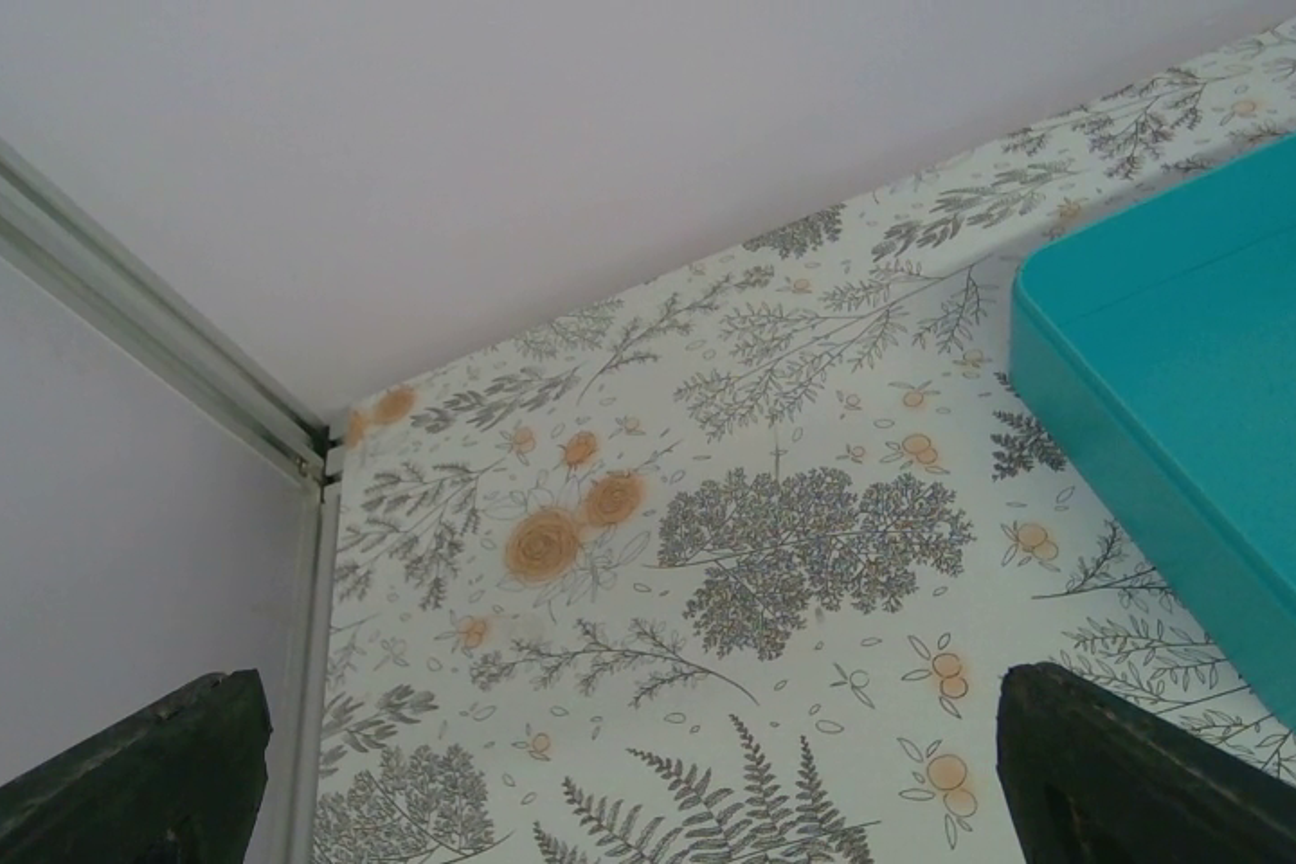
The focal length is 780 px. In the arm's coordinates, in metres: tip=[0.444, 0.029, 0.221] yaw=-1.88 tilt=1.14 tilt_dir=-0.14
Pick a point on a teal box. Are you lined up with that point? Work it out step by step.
Teal box: pixel (1190, 360)
Spot straight below the gripper: below the image
Error right in the image ≈ 0.166 m
Error up in the image ≈ 0.182 m
Image right, in the arm's axes = (cos(yaw), sin(yaw)) = (cos(-1.88), sin(-1.88)) = (-0.304, -0.953)
Image up, in the arm's axes = (-sin(yaw), cos(yaw)) = (0.953, -0.304)
Move = error right × image right + error up × image up = 0.166 × (-0.304, -0.953) + 0.182 × (0.953, -0.304) = (0.123, -0.214) m
New position = tip + move = (0.444, 0.029) + (0.123, -0.214) = (0.567, -0.185) m
Length of the move = √(0.123² + (-0.214)²) = 0.247 m
Lined up (within 0.02 m)? 0.247 ≥ 0.02, so no
